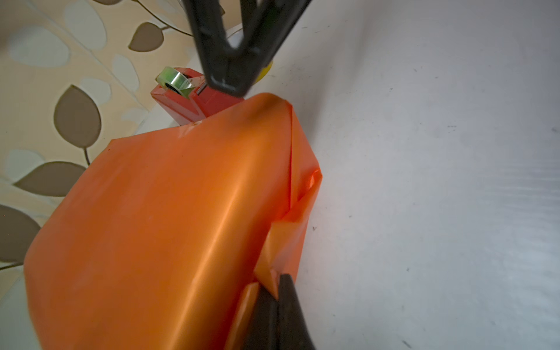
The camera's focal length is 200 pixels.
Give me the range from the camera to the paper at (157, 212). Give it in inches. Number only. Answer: 3.9
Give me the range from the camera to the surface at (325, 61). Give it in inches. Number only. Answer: 10.1
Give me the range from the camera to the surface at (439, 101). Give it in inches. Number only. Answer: 6.1
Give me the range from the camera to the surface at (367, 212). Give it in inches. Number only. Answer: 5.3
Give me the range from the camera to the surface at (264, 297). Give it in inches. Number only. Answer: 2.9
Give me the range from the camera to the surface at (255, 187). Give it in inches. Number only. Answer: 3.5
